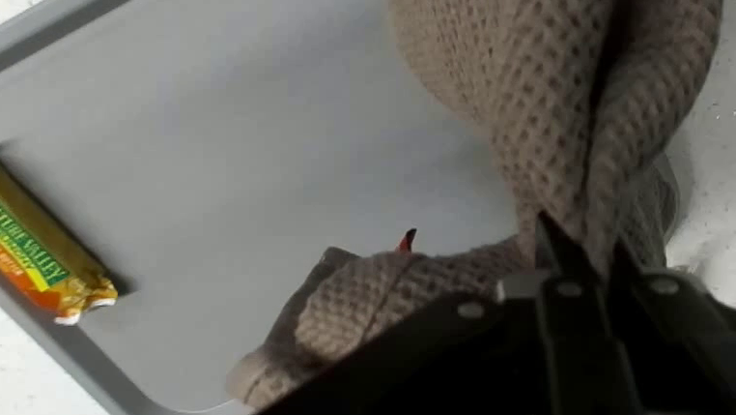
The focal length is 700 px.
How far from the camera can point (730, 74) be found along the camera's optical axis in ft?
1.263

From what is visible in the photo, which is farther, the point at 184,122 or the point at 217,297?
the point at 217,297

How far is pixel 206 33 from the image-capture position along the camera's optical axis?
39.4 cm

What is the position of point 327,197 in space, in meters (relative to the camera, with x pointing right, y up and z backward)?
(-0.024, 0.006, -0.441)

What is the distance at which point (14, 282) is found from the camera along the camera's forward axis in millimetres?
458

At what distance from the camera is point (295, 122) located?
0.417 m

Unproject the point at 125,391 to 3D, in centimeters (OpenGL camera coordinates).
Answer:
(-16.9, -12.9, -52.4)

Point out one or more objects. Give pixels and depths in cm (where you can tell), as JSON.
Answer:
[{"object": "tray", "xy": [212, 112], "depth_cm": 41.8}, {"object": "towel", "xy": [519, 5]}]

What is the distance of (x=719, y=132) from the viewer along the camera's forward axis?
0.403 m

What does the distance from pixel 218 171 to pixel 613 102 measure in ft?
1.073

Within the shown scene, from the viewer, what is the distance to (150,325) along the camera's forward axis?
1.641 feet

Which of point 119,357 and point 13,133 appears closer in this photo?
point 13,133

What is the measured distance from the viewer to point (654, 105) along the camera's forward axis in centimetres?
13.9

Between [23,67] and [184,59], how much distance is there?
0.088 meters

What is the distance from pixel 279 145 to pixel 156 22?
9.4 centimetres

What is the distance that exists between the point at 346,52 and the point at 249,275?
0.166m

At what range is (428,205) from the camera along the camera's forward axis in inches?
17.24

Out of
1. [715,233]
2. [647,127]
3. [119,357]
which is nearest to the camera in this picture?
[647,127]
